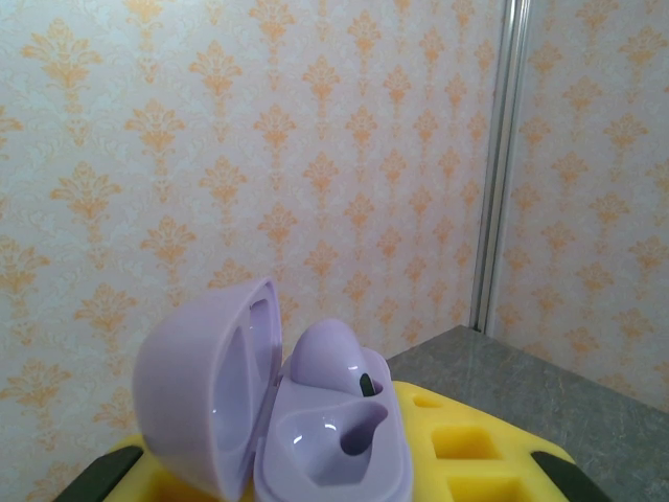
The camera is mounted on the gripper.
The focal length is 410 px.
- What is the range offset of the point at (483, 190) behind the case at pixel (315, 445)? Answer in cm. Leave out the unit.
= 76.0
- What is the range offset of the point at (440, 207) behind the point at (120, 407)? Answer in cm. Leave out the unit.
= 28.2
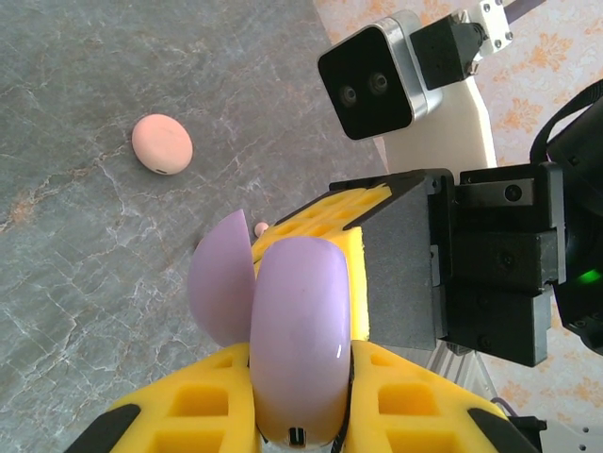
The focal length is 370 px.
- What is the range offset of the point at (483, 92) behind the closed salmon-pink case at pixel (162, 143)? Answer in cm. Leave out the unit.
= 31.8
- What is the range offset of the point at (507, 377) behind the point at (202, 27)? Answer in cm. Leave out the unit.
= 30.8
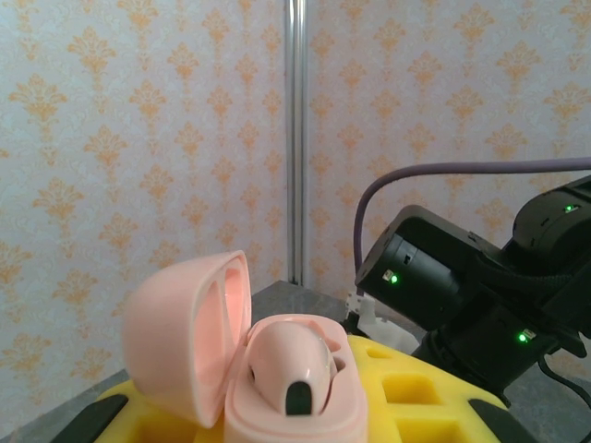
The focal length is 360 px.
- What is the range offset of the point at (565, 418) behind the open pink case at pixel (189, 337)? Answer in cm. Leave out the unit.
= 41.4
